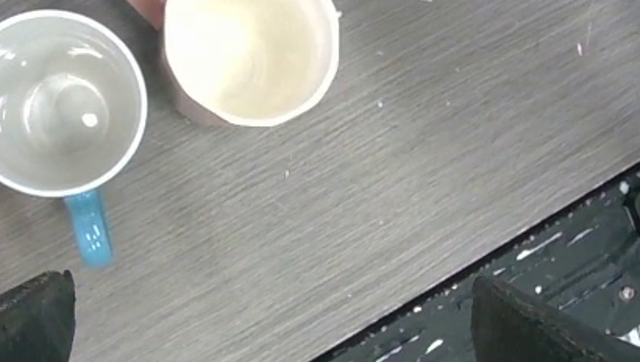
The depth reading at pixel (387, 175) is 456 millimeters.
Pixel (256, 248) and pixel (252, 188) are 39 millimeters apart.
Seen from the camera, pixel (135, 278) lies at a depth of 406 millimeters.
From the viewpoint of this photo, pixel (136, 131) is 302 millimeters away.
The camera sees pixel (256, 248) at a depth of 429 millimeters.
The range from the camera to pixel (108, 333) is 402 millimeters.
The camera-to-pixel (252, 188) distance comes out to 427 millimeters.
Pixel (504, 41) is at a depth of 480 millimeters.
